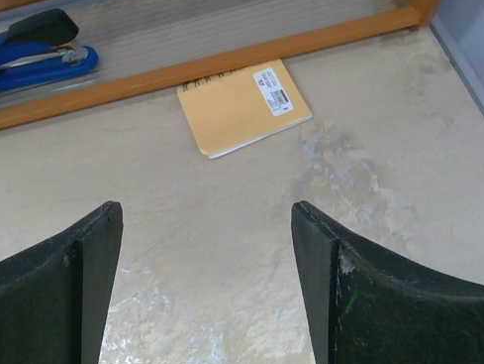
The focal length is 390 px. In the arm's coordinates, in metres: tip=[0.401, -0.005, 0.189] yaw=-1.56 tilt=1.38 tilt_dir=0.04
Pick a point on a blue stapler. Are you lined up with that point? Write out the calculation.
Blue stapler: pixel (20, 59)
Going straight down, the gripper lands at: (242, 292)
Offset right in the picture ≈ -0.213 m
Offset up in the picture ≈ 0.222 m
Picture right, in the arm's axes = (cos(yaw), sin(yaw)) = (cos(-1.56), sin(-1.56)) = (0.011, -1.000)
Picture up, in the arm's axes = (-sin(yaw), cos(yaw)) = (1.000, 0.011)
Move = offset right · picture right + offset up · picture up = -0.213 · (0.011, -1.000) + 0.222 · (1.000, 0.011) = (0.220, 0.215) m
Goal = tip + move = (0.401, -0.005) + (0.220, 0.215) = (0.621, 0.210) m
Length of the move = √(0.220² + 0.215²) = 0.308 m
Lined up (within 0.02 m)? 0.308 ≥ 0.02, so no
